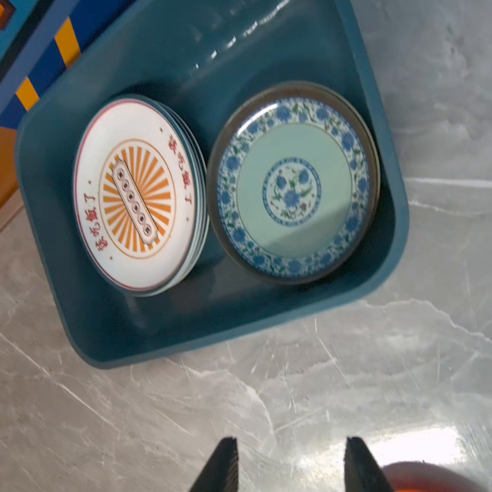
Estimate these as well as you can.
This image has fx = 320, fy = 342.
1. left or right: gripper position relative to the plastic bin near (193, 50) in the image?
right
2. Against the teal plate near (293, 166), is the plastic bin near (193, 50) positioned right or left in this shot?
left
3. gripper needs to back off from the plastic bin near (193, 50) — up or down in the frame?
down
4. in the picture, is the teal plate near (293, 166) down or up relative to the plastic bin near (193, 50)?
down
